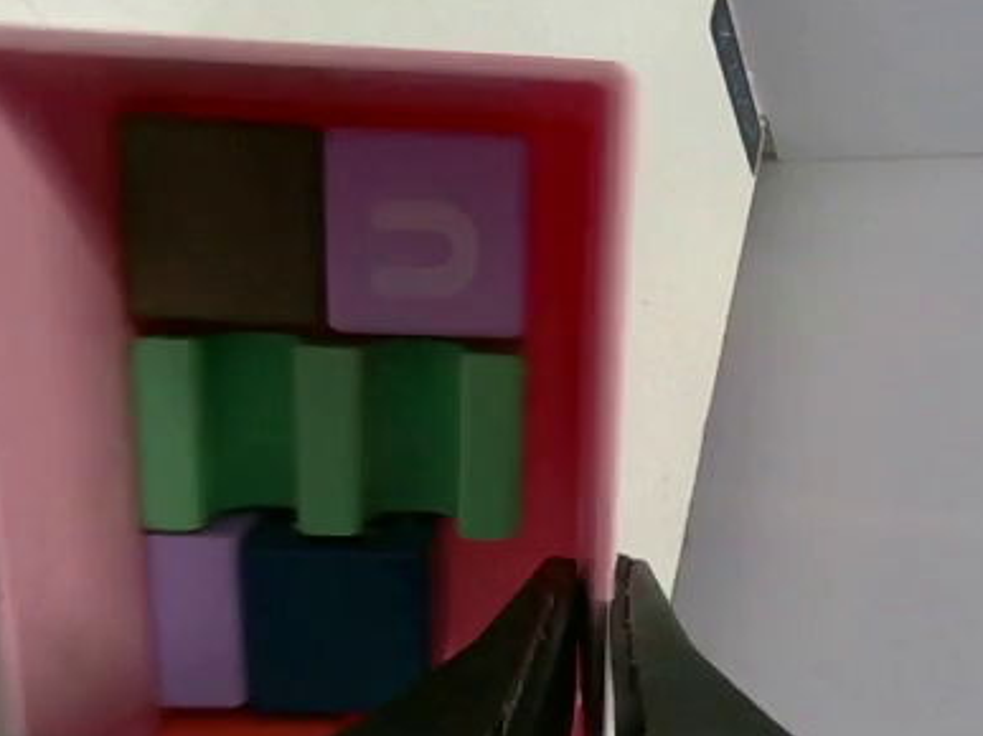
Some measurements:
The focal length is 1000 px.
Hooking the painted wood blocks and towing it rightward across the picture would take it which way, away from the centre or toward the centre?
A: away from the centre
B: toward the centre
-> B
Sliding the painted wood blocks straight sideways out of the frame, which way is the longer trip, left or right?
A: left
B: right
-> B
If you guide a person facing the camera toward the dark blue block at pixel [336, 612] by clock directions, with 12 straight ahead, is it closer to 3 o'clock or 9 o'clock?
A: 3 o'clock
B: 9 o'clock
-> A
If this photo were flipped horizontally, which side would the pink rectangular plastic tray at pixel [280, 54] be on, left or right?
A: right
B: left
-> A
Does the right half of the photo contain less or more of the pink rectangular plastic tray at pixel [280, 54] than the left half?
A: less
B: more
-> A
